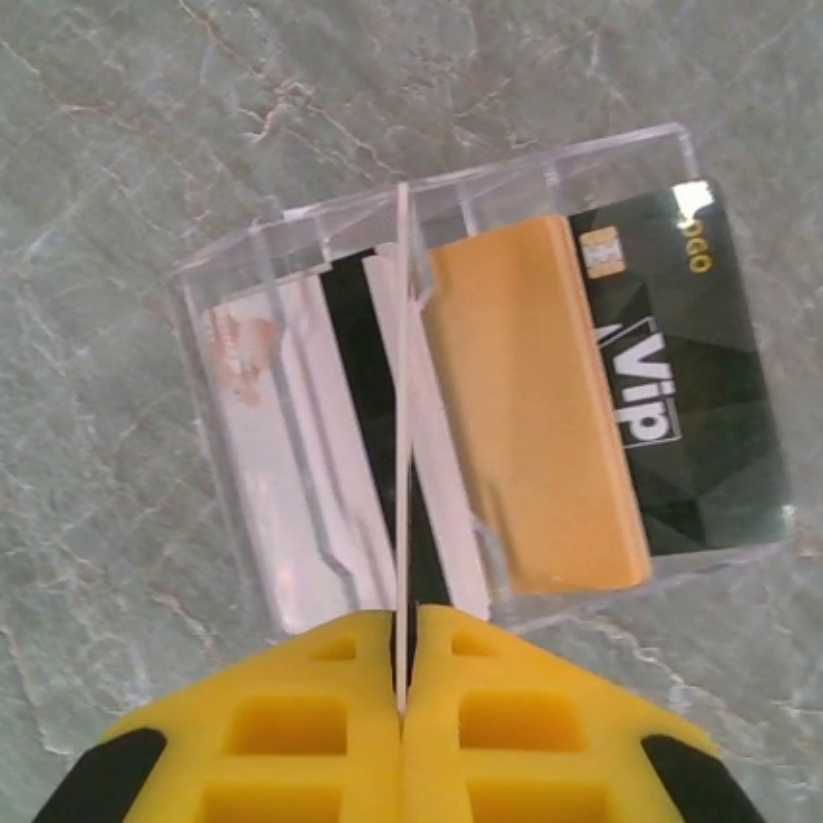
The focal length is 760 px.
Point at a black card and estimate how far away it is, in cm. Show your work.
Position in the image: (658, 256)
Opposite edges: (643, 197), (726, 546)
Size in pixels = √((726 − 643)² + (546 − 197)²) = 359 px
True size ≈ 8.4 cm
Depth = focal length × true size ÷ size in pixels = 760 × 8.4 ÷ 359 = 17.8 cm
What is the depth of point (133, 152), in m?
0.196
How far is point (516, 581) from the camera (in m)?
0.175
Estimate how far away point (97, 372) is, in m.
0.192
